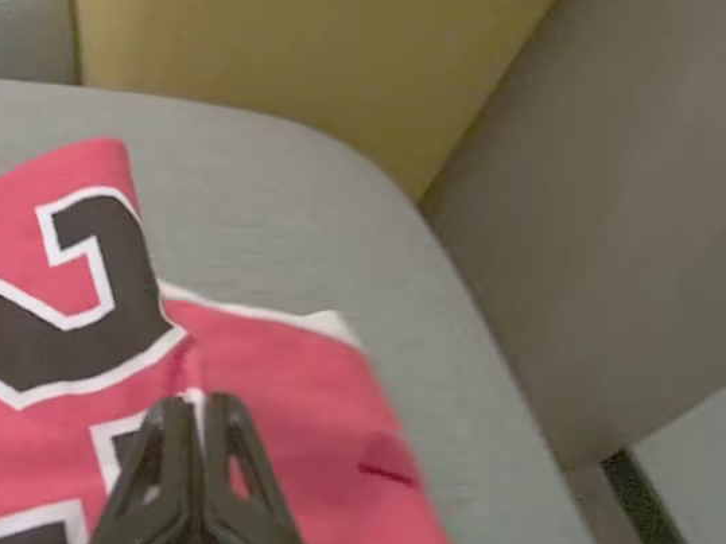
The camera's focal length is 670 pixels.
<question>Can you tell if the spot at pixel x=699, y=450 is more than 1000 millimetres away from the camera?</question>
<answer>No.</answer>
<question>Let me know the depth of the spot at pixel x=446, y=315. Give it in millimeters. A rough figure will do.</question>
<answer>Somewhere near 332 millimetres.</answer>
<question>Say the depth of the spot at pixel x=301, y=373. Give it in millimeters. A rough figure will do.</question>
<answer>About 207 millimetres from the camera.</answer>
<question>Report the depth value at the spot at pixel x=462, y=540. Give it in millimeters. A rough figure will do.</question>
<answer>240 millimetres.</answer>
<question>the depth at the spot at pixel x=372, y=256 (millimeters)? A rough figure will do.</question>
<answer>The spot at pixel x=372, y=256 sits about 339 millimetres away.</answer>
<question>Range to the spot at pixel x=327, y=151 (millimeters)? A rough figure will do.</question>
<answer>404 millimetres from the camera.</answer>
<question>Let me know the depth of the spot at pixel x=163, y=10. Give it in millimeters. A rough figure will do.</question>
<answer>Maybe 414 millimetres.</answer>
